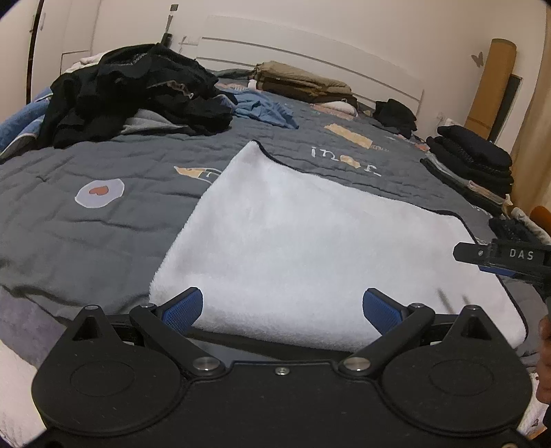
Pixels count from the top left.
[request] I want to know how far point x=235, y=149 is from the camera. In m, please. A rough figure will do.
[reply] 0.48 m
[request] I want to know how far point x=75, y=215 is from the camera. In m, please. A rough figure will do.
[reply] 0.22 m
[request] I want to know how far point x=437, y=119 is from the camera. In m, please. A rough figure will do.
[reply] 1.76 m
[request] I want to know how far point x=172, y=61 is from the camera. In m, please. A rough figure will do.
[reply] 0.44 m
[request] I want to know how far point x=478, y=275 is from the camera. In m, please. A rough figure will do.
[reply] 0.30 m
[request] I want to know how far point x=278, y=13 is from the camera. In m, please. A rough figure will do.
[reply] 1.38 m
